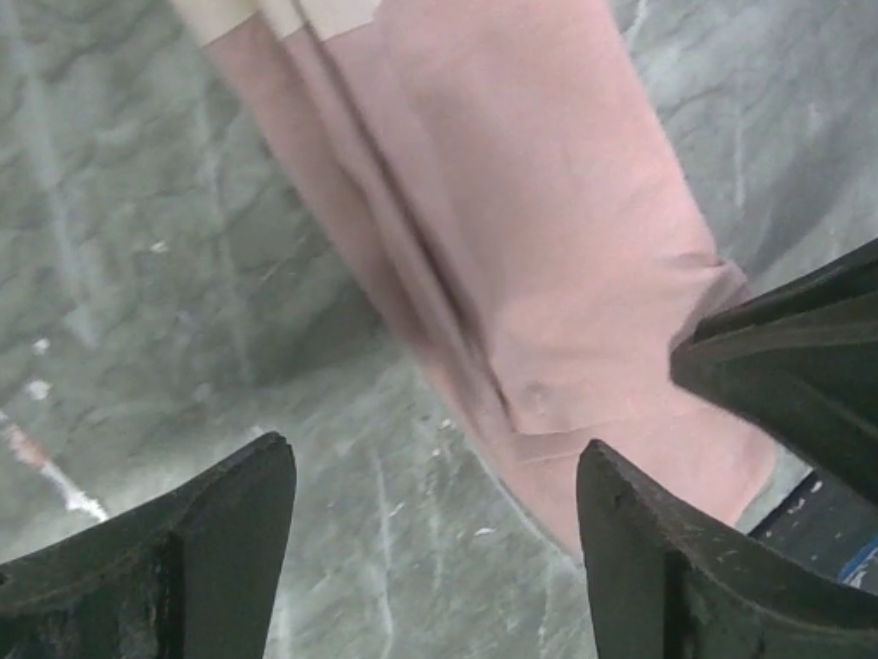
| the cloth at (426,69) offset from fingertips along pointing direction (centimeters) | 6 |
